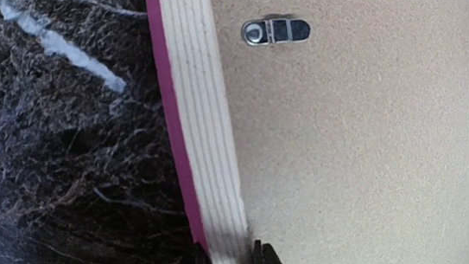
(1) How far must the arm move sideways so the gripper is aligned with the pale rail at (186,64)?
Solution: 0.5 inches to the left
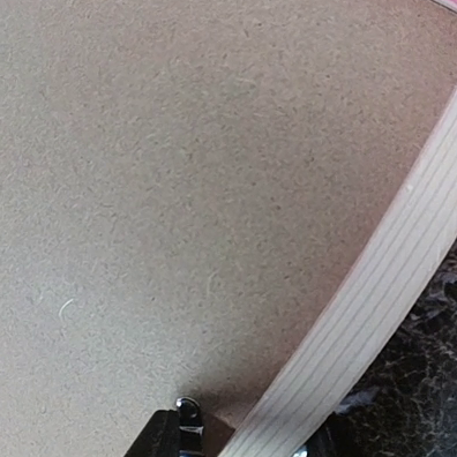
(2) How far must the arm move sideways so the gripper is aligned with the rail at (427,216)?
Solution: 1.5 inches to the right
